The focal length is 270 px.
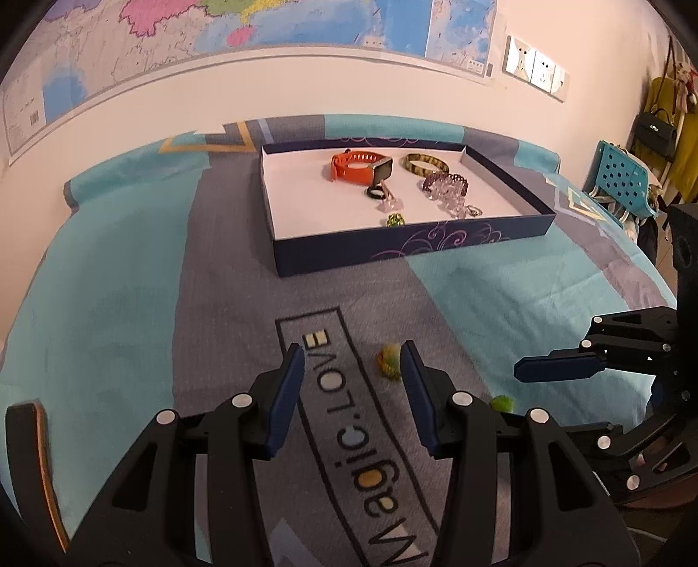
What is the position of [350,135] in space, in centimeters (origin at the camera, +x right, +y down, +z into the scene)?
(0.0, -20.1, 32.9)

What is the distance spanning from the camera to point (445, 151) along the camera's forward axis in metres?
0.318

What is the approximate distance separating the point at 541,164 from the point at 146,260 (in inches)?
27.74

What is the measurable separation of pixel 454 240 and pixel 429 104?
289mm

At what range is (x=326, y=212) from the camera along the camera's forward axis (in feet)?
0.703

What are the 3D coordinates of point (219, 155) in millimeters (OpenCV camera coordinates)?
(-170, -165, 292)

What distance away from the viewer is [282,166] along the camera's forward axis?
267 millimetres

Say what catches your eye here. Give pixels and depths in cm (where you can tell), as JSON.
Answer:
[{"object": "navy tray", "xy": [415, 247], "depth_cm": 18.3}, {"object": "purple bead bracelet", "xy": [445, 183]}, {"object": "gold bangle", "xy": [425, 165]}, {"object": "orange watch", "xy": [356, 166]}, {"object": "blue perforated chair", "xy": [620, 175]}]

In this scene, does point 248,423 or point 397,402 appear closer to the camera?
point 248,423

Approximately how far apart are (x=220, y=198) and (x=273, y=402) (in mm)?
210

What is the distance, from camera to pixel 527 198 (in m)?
0.248

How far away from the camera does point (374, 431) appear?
0.107m

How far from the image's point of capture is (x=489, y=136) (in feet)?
1.274

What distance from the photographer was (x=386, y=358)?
125 mm

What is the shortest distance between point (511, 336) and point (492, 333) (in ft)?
0.050

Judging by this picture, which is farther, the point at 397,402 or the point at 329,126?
the point at 329,126

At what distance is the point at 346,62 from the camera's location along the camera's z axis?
0.268 meters

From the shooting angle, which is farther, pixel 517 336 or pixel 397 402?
pixel 517 336
